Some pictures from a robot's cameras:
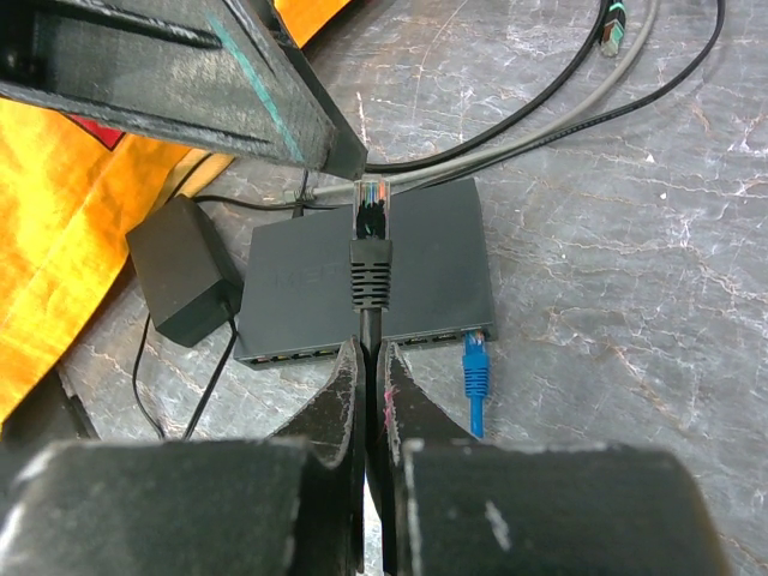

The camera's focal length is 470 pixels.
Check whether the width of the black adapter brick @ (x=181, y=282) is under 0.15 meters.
yes
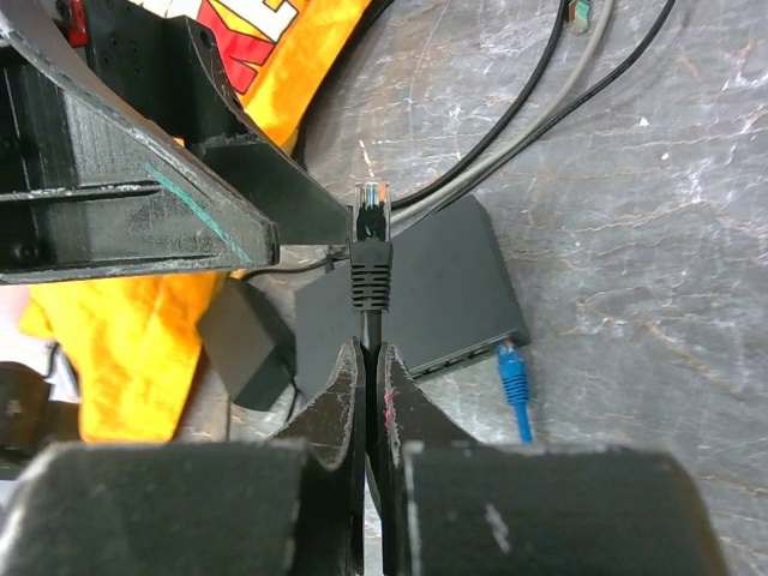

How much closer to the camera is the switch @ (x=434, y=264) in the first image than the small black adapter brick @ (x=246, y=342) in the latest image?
0.090 meters
